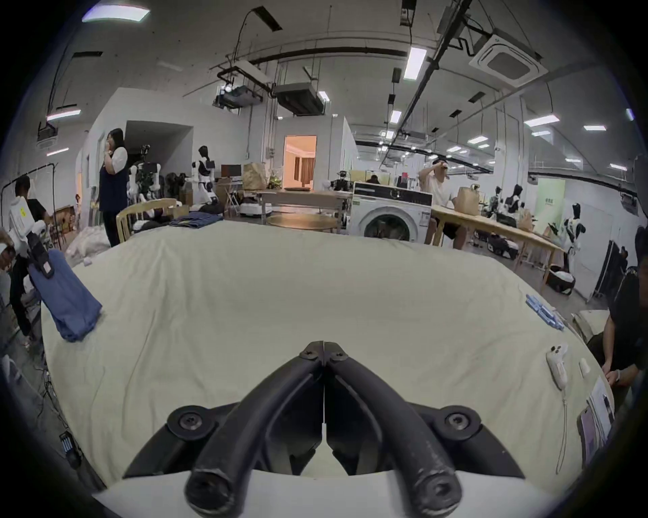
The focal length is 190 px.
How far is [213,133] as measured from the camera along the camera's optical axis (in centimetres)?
397.7

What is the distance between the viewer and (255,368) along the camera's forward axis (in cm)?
24.0

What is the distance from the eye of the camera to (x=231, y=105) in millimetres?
4189

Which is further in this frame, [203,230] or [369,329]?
[203,230]

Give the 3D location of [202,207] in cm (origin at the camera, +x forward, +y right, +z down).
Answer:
(310.6, -231.0, -97.7)

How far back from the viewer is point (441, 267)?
0.649 metres

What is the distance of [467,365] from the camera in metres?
0.243

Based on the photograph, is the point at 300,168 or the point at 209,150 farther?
the point at 300,168

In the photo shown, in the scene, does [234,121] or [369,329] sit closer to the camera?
[369,329]

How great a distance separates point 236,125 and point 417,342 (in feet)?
22.162

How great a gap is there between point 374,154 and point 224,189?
230.95 inches

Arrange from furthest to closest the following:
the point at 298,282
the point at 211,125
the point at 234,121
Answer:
the point at 234,121
the point at 211,125
the point at 298,282

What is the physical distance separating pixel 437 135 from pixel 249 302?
9168 millimetres

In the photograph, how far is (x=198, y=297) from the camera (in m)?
0.373

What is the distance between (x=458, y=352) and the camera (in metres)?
0.275

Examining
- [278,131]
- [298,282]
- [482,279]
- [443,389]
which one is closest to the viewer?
[443,389]

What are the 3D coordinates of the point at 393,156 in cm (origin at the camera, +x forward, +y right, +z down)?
(667.3, 278.7, -409.3)

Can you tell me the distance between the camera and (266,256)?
0.628 m

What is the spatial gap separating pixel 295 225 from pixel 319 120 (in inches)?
215.30

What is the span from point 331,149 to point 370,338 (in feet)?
20.808

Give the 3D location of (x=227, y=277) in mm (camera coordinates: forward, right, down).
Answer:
(472, -258, 50)

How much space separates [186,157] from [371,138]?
6683 millimetres

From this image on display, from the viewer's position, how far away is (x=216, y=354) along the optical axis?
9.77 inches
